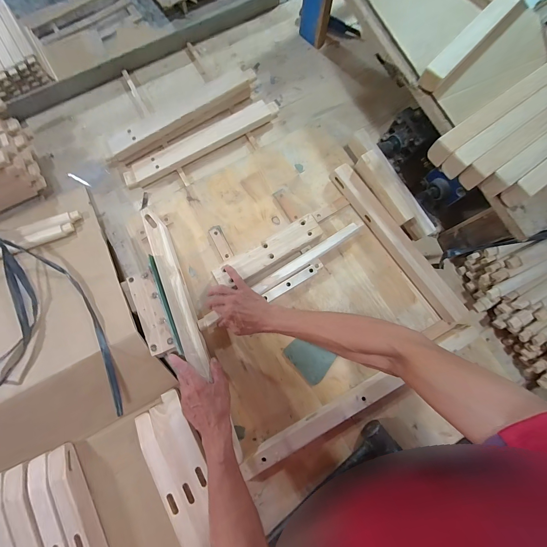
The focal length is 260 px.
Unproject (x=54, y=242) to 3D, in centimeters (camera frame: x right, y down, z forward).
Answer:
(-47.9, -6.7, 57.2)

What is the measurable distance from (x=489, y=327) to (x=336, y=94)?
0.716m

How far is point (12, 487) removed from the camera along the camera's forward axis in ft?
1.622

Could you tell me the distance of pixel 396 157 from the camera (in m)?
0.677

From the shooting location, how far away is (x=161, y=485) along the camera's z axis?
508mm

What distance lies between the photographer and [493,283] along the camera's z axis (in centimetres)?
57.3

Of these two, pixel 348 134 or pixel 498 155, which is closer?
pixel 498 155

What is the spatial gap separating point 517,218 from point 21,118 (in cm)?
114.4

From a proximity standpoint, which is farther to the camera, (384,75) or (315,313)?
(384,75)

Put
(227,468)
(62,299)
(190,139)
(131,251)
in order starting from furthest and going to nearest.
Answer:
(190,139)
(131,251)
(62,299)
(227,468)

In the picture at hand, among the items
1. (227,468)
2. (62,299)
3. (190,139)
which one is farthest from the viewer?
(190,139)

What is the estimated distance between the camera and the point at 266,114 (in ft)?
2.201

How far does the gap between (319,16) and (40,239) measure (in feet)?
2.848

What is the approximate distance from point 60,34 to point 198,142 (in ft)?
5.662

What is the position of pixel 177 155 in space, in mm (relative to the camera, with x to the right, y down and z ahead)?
(-244, -300, 667)

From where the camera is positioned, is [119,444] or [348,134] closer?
[119,444]

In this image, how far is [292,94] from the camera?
0.727 m

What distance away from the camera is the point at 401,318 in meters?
0.591

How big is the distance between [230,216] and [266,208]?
0.091 meters

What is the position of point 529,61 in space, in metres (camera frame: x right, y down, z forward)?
(0.524, -0.435, 0.536)

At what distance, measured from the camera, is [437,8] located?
1.771ft

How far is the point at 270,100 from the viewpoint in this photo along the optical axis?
0.721 m

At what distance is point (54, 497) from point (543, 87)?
117.3 cm
